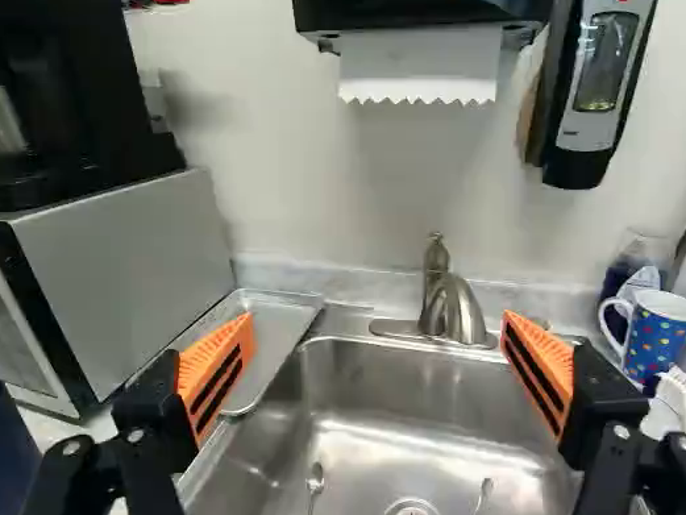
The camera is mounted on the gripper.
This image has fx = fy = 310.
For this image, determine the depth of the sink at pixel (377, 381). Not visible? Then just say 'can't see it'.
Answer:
approx. 26.0in
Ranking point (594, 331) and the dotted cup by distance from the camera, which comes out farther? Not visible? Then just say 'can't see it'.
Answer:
point (594, 331)
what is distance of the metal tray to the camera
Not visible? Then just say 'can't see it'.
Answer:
approx. 26.9in
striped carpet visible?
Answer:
no
